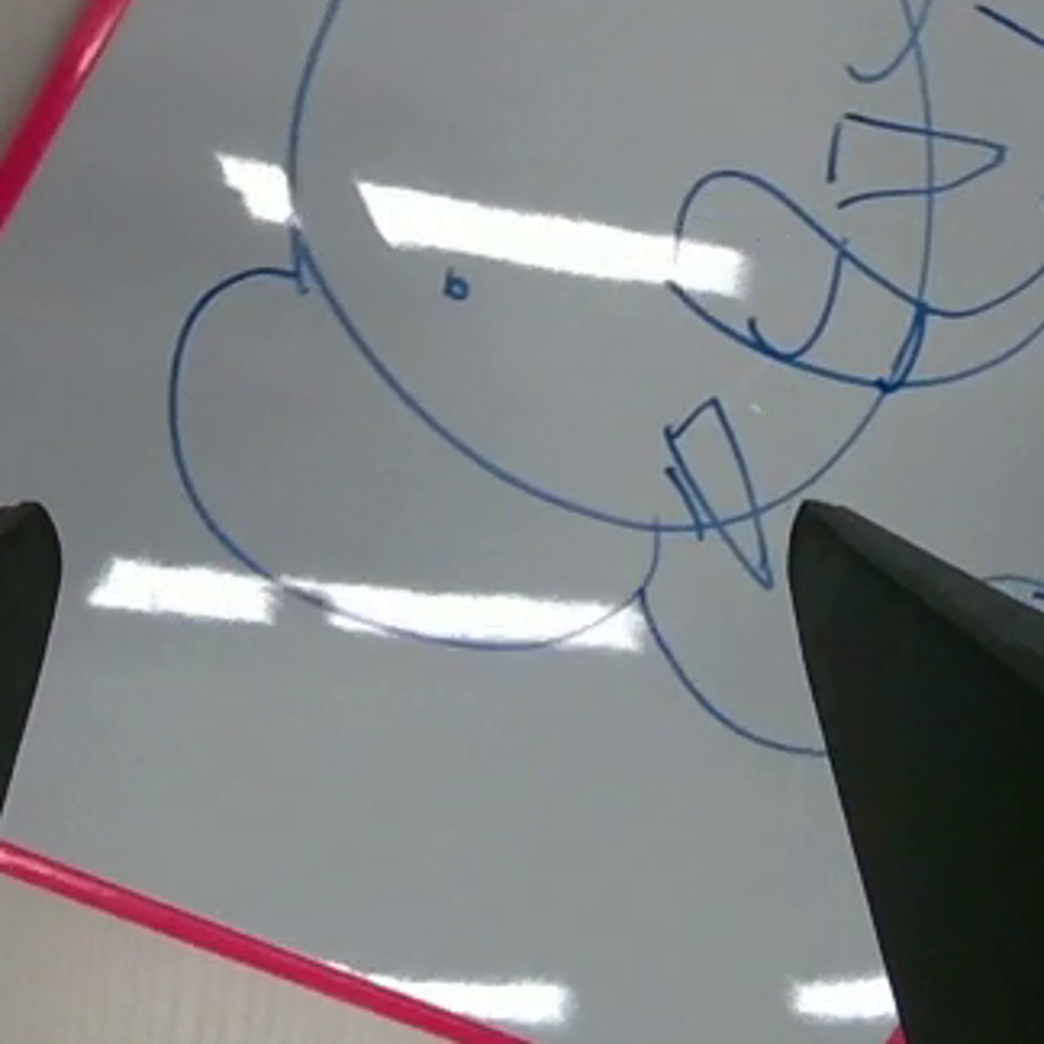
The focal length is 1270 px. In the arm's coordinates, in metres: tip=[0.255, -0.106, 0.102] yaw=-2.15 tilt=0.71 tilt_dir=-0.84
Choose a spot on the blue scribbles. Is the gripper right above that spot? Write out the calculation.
Blue scribbles: at (771, 188)
Going straight down, the gripper lands at: (300, 381)
Gap right in the image: about 0.093 m
Gap up in the image: about 0.035 m
Image right, in the arm's axes = (cos(yaw), sin(yaw)) = (cos(-2.15), sin(-2.15)) = (-0.547, -0.837)
Image up, in the arm's axes = (-sin(yaw), cos(yaw)) = (0.837, -0.547)
Move = gap right * image right + gap up * image up = 0.093 * (-0.547, -0.837) + 0.035 * (0.837, -0.547) = (-0.022, -0.097) m
New position = tip + move = (0.255, -0.106) + (-0.022, -0.097) = (0.233, -0.203) m
Length of the move = sqrt((-0.022)^2 + (-0.097)^2) = 0.099 m
Lined up (within 0.02 m)? 0.099 >= 0.02, so no
